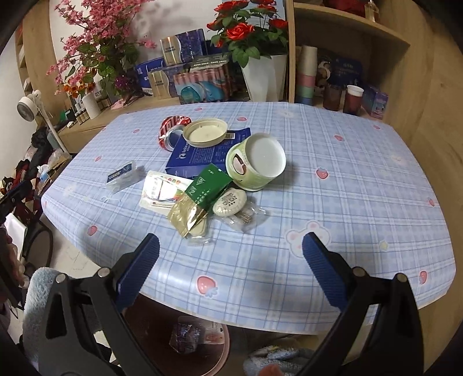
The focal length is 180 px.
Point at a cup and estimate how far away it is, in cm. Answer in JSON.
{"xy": [254, 161], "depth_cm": 25.2}
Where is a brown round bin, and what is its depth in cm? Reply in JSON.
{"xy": [152, 320], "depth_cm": 36.1}
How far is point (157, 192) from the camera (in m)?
0.293
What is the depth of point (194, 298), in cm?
19.4
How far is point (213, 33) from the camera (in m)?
0.650
